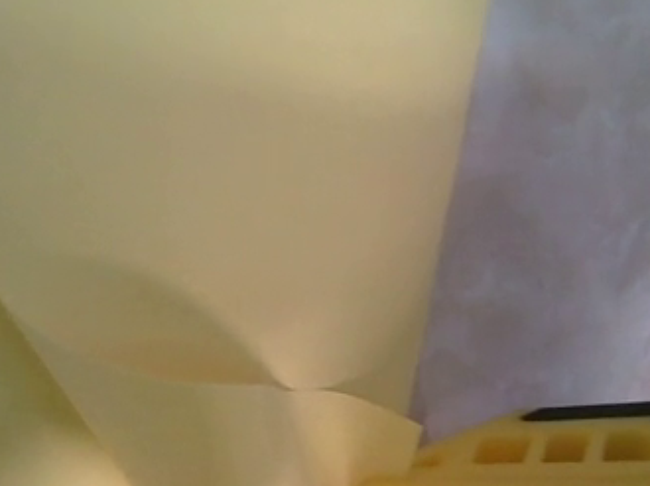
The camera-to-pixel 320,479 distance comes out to 14.5cm.
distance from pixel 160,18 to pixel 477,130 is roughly 7.7cm
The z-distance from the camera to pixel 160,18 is 11.7cm.
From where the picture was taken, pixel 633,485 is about 12.0cm away.
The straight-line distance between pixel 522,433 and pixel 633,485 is 2.9cm.
